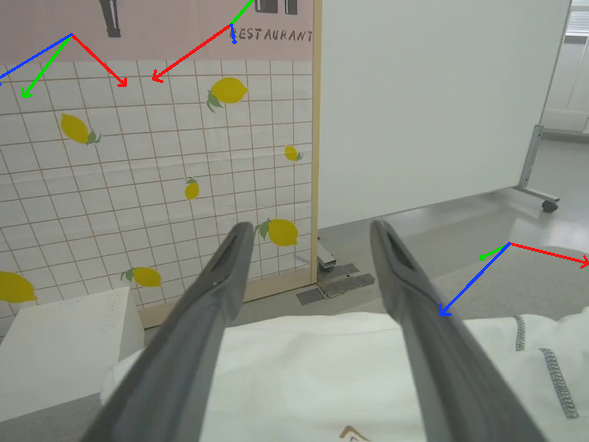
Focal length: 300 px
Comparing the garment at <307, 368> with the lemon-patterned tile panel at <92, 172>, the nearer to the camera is the garment.
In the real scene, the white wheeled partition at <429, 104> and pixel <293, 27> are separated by 61.6 cm, point to point.
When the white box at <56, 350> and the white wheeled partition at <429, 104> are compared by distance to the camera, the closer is the white box.
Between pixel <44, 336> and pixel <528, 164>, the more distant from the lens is pixel <528, 164>.
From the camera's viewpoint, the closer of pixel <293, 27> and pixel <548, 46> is pixel <293, 27>.
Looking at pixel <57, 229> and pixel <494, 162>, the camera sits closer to pixel <57, 229>.
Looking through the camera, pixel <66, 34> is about 46.8 cm away.
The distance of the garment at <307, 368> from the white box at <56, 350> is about 56.5 cm.
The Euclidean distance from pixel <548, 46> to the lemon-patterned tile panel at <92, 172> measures 159.2 cm.
